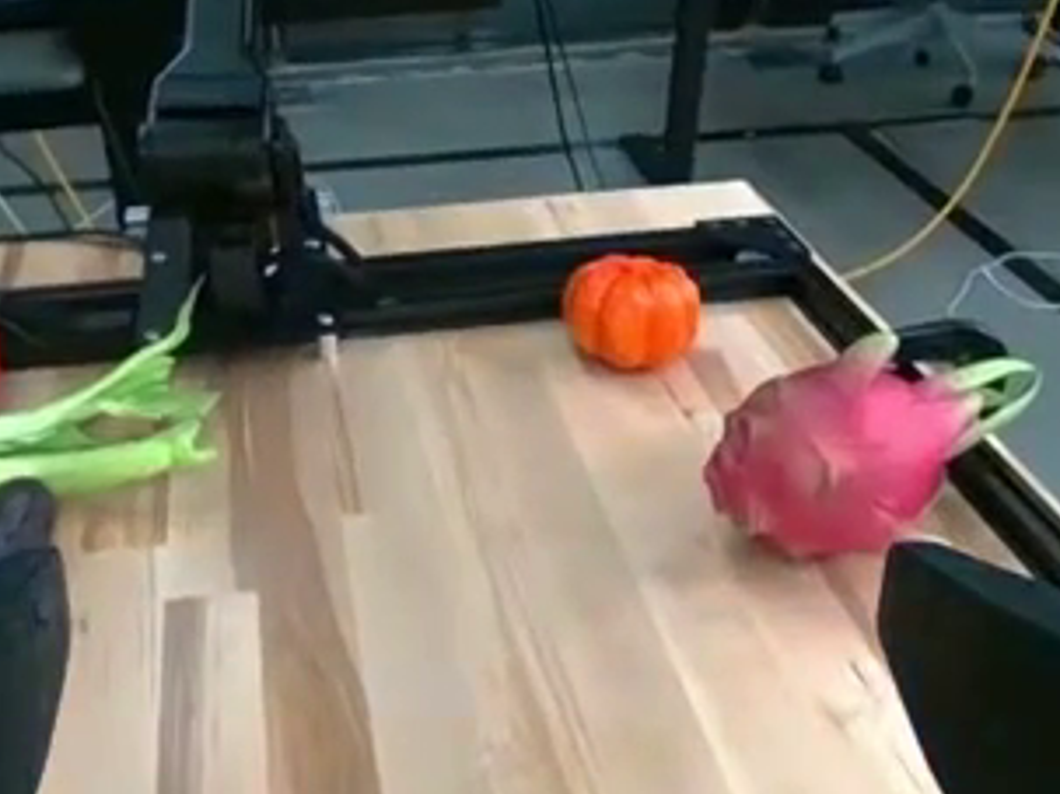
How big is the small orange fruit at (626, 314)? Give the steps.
Actual span ≈ 8.1 cm
Edges: (561, 314), (701, 314)
Apparent span = 701 - 561 = 140 px
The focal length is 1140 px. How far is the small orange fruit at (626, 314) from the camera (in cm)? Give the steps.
Distance from the camera = focal length * actual span / apparent span = 1140 * 8.1 / 140 = 66.0 cm
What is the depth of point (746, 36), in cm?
357.1
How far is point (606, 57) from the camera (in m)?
3.67
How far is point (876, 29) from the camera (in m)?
3.43
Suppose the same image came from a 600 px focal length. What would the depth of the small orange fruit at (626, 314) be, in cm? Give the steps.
Distance from the camera = focal length * actual span / apparent span = 600 * 8.1 / 140 = 34.7 cm
